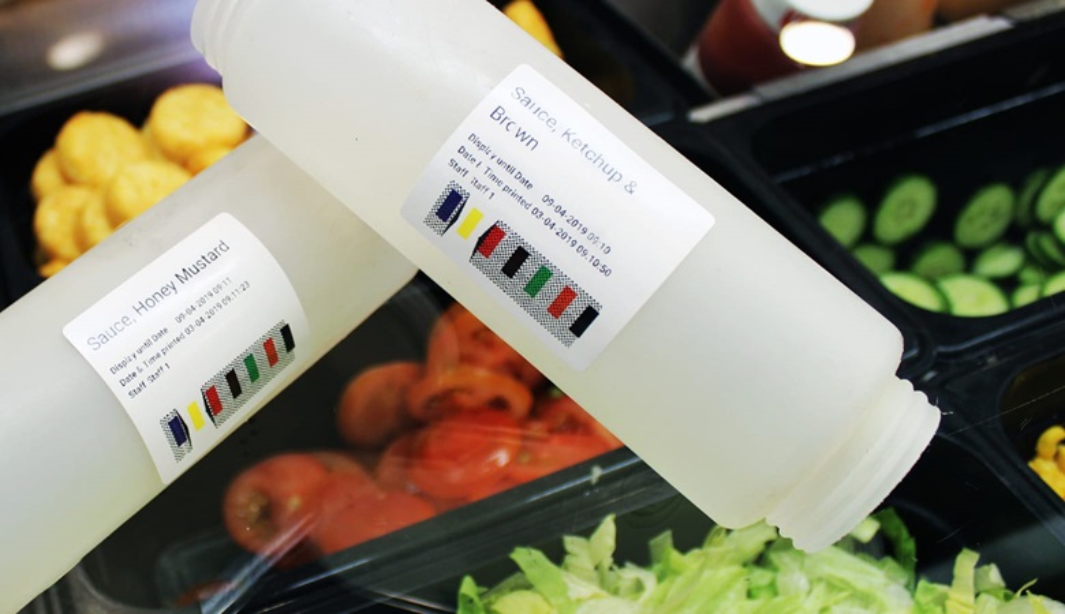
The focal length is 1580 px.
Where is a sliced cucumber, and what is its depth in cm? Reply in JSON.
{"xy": [972, 296], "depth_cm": 69.5}
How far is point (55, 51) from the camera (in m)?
0.663
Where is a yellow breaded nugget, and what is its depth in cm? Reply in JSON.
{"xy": [194, 120], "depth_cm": 61.8}
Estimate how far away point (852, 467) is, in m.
0.445
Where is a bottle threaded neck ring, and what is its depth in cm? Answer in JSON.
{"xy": [859, 470], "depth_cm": 44.5}
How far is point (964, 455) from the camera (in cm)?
56.0
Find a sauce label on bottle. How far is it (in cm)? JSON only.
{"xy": [553, 216], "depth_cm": 43.5}
